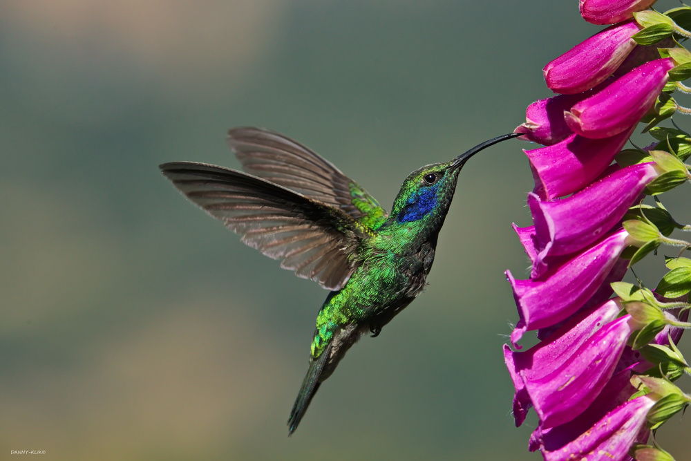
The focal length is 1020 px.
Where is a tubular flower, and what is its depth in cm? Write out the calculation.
Pixel: (587, 210)
Edges: (537, 240), (656, 170)
Size in the image = sqrt((656 - 537)**2 + (240 - 170)**2) = 138 px
Actual size ~ 4.0 cm
Depth = focal length * actual size / size in the image = 1020 * 4.0 / 138 = 29.6 cm
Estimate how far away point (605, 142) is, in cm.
30.1
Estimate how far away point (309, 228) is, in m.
0.426
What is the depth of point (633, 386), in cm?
29.9
